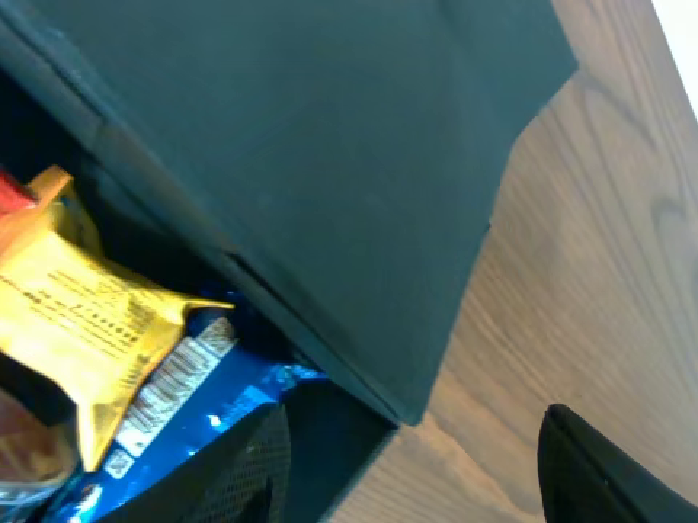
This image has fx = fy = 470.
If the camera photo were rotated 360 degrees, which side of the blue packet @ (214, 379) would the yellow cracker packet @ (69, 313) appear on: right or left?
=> left
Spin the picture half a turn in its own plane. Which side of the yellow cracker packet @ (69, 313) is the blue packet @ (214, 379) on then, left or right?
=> left
